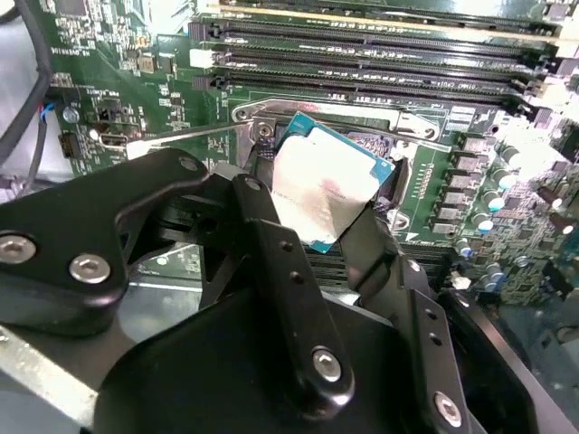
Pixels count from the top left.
Along the viewing axis, the cpu @ (326, 185) lies beyond the point at (319, 335) by 0.079 meters.
As for the point at (194, 307) and the point at (444, 160), the farther away is the point at (194, 307).
Along the optical axis, the point at (202, 126) is offset behind the point at (384, 406) by 0.111 meters.
The Euclidean distance from the point at (319, 335) to the cpu @ (326, 185) measures 0.086 meters.
The difference in camera distance, the point at (426, 114) minus the point at (560, 37), is 0.034 meters.
